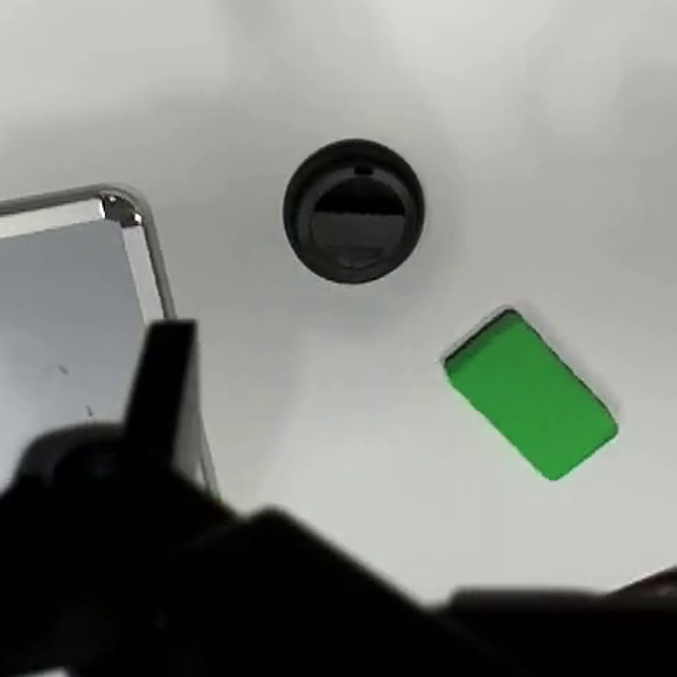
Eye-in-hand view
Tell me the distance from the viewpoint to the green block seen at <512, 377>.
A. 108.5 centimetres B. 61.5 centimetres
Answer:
B
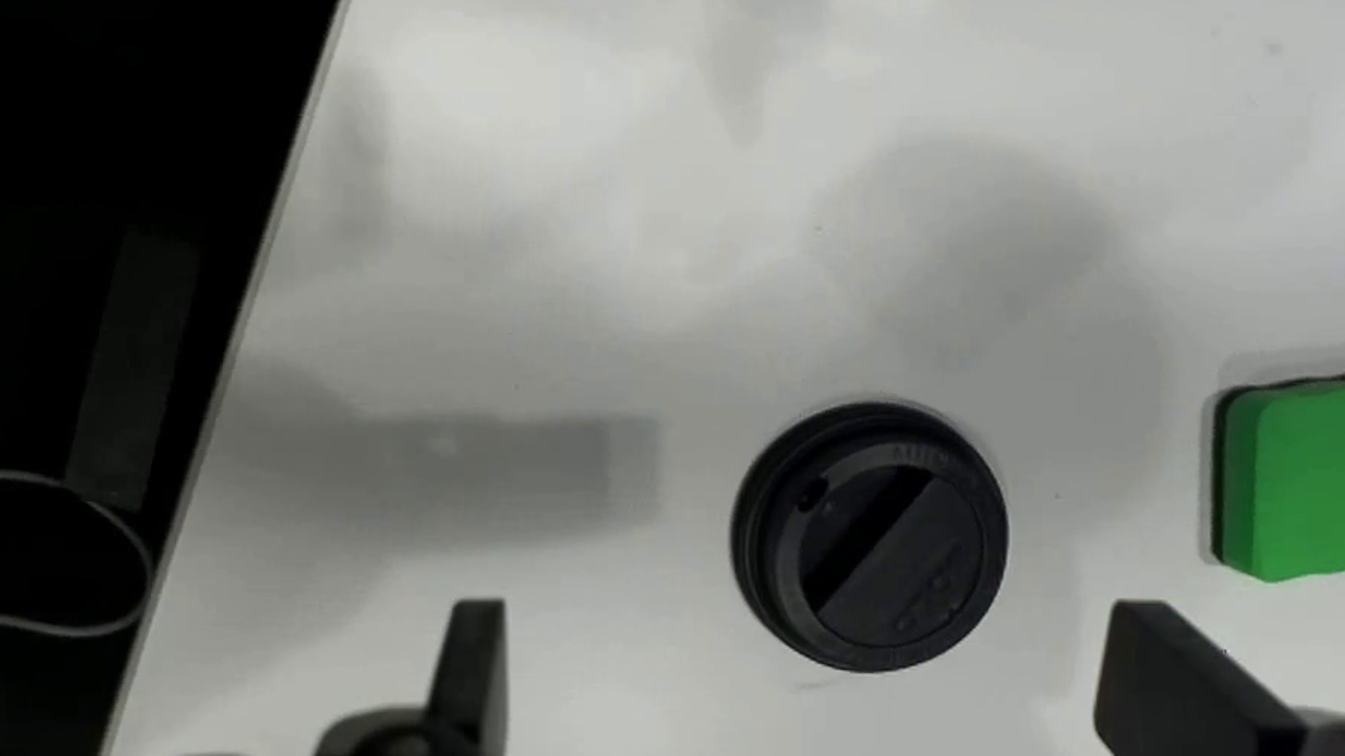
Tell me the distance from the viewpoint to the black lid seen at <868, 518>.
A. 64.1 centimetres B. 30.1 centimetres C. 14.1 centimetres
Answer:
B
